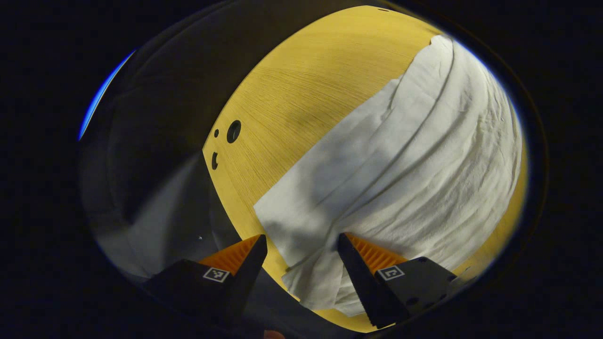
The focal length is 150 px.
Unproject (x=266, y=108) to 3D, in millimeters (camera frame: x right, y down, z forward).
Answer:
(-65, -137, 258)

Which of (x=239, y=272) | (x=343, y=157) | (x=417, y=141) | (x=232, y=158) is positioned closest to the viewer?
(x=239, y=272)

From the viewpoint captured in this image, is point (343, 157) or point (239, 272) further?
point (343, 157)

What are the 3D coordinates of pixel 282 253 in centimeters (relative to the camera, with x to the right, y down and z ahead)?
(-2.8, 13.7, 19.3)

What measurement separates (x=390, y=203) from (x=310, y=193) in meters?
0.10

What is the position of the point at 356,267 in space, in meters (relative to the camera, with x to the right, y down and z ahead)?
(0.045, 0.088, 0.094)

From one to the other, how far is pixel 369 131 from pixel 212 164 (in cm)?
37.8

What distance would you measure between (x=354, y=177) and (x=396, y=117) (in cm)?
9.2

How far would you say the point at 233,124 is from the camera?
1.049 ft

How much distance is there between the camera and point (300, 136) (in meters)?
0.21

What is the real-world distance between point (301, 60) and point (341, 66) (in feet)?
0.34

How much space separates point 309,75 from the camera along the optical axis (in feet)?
0.70

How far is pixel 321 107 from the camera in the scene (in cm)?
19.6

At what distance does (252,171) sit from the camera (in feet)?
0.84

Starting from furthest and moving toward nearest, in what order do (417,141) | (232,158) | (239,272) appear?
(232,158)
(417,141)
(239,272)

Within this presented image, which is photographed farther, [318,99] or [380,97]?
[318,99]

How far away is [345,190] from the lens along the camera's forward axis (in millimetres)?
157

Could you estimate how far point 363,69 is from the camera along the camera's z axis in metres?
0.16

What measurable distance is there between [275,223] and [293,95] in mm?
238

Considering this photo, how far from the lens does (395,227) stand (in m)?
0.12

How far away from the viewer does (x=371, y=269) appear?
0.247ft

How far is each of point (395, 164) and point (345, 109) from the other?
0.10m
